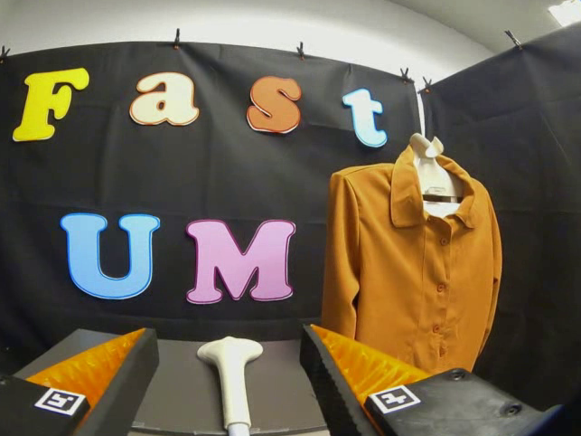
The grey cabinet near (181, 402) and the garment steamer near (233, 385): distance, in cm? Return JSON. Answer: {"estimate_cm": 8.5}
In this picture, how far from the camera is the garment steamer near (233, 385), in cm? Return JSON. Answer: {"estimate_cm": 35.6}
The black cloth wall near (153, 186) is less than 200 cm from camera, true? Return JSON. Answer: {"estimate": true}
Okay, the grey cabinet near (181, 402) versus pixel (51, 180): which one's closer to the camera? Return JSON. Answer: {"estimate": "grey cabinet near (181, 402)"}
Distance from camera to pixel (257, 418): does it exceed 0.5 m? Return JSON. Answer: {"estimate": false}
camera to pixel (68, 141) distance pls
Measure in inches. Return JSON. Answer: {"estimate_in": 29.1}
